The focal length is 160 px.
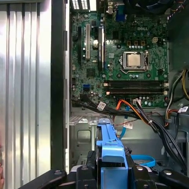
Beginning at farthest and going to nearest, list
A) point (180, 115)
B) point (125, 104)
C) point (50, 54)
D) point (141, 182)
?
point (125, 104), point (180, 115), point (50, 54), point (141, 182)

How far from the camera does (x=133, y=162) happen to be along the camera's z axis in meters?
0.122

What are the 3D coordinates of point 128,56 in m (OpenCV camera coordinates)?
(0.084, -0.095, 0.388)

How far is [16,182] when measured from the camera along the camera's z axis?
16.12 inches

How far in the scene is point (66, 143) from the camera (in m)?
0.241

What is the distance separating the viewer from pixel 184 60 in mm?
330

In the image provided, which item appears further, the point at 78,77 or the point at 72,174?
the point at 78,77

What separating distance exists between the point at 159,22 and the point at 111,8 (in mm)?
129

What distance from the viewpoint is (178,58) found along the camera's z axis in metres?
0.353

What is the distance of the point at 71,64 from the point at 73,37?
0.069 meters

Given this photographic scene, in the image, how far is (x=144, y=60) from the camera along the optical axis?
38.8 centimetres

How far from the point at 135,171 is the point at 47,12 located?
444mm

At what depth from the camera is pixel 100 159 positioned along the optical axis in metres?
0.122

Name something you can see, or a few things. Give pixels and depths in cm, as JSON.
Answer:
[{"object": "blue bracket", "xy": [109, 147], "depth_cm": 12.1}]

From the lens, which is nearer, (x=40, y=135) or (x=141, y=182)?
(x=141, y=182)

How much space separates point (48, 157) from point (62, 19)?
1.091 feet

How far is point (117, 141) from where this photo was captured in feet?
0.457

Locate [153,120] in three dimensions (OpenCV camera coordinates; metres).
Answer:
(0.130, 0.057, 0.341)
